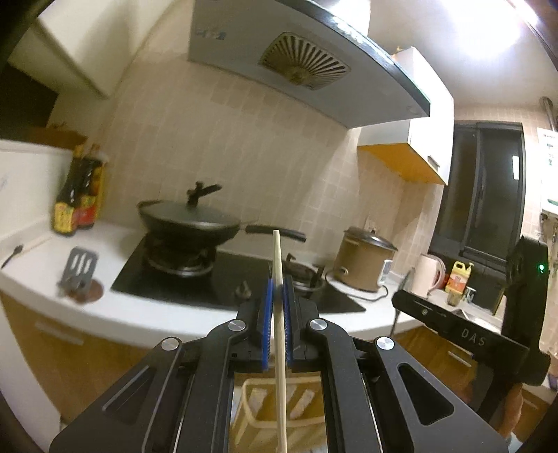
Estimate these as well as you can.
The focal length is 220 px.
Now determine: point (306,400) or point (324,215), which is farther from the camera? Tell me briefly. Probably point (324,215).
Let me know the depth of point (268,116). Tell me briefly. About 85.3 cm.
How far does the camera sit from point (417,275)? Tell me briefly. Its depth is about 97.8 cm.
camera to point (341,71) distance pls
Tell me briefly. 58.3 cm from the camera.
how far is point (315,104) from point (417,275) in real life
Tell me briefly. Roughly 103.2 cm.
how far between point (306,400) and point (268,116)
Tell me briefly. Somewhere around 98.1 cm.
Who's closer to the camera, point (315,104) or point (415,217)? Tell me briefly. Point (315,104) is closer to the camera.
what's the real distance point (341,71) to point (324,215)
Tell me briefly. Just about 70.4 cm.
